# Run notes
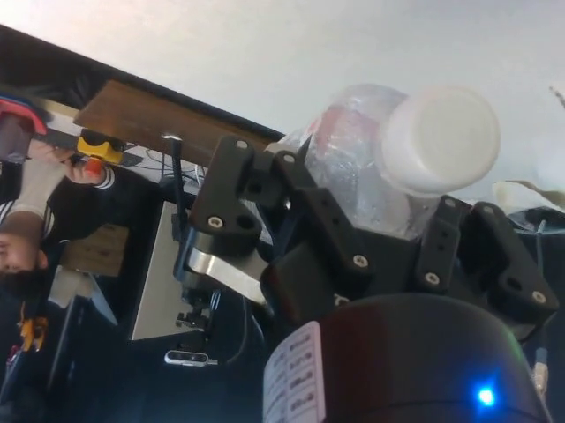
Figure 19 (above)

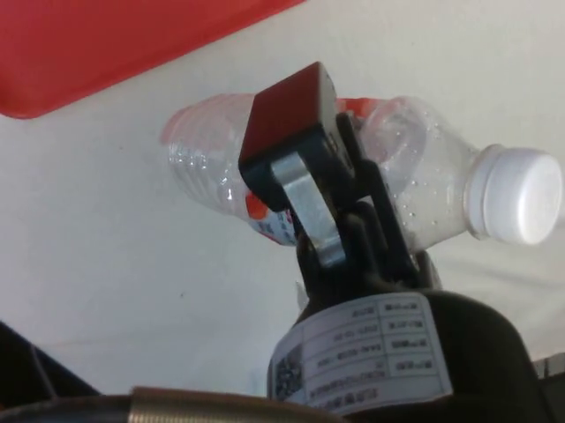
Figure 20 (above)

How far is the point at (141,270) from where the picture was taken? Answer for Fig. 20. 0.66 m
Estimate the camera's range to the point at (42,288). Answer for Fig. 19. 1.83 m
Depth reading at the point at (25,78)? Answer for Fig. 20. 0.47 m
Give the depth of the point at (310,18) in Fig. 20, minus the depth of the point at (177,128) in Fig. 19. -0.53 m
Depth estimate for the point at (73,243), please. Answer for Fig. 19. 3.29 m
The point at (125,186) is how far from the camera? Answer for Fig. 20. 0.57 m
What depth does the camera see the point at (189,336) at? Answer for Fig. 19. 1.13 m
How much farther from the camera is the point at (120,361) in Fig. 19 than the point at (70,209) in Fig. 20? 2.59 m
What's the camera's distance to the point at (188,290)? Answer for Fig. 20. 0.70 m
